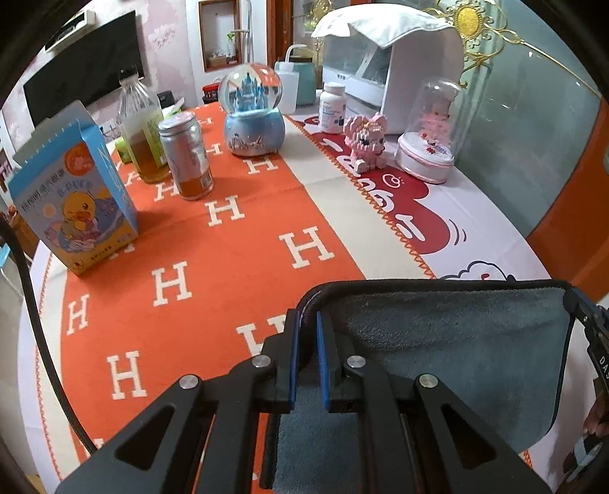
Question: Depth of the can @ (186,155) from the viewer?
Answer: 237 mm

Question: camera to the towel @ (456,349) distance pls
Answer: 152 mm

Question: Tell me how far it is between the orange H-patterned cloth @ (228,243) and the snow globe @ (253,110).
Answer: 214 mm

